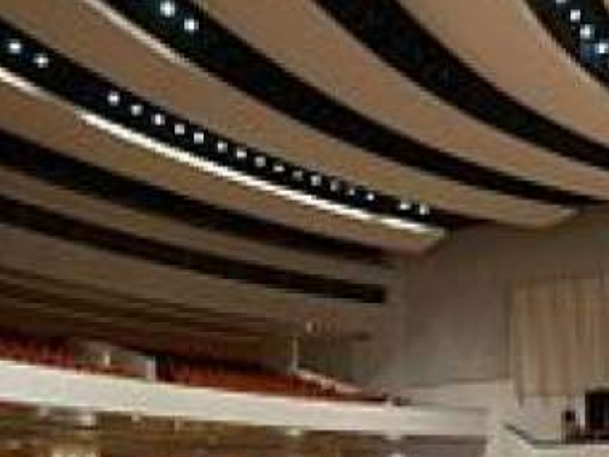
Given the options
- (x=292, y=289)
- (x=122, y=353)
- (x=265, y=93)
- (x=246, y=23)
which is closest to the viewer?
(x=246, y=23)

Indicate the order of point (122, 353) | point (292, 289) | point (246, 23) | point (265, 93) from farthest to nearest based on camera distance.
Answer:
point (292, 289)
point (122, 353)
point (265, 93)
point (246, 23)

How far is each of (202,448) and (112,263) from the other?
6.08 m

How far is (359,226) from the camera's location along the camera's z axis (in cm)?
2898

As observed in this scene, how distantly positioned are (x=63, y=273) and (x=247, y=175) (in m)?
3.45

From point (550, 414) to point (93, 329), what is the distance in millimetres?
9371

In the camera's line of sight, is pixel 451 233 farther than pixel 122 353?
Yes

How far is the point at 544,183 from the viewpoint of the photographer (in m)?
25.6

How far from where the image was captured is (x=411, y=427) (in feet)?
97.3

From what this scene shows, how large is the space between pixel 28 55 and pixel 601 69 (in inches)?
288

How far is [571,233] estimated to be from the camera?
30.9 metres

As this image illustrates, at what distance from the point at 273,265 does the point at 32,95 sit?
11632 millimetres

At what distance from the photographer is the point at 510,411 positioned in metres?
31.0

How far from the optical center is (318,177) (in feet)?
88.3

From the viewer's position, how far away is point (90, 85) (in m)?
21.3

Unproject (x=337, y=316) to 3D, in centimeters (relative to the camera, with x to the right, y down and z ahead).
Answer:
(70, 187, 3196)

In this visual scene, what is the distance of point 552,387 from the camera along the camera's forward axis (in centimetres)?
3040

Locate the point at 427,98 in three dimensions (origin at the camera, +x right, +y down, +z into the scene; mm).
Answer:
(1630, -1724, 20027)

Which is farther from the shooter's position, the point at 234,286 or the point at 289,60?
the point at 234,286

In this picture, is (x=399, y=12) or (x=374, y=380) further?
(x=374, y=380)

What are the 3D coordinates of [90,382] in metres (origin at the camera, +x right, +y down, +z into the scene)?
(-3.11, 2.26, 22.27)

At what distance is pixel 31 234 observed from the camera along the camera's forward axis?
24.2 m

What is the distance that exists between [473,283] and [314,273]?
346 centimetres
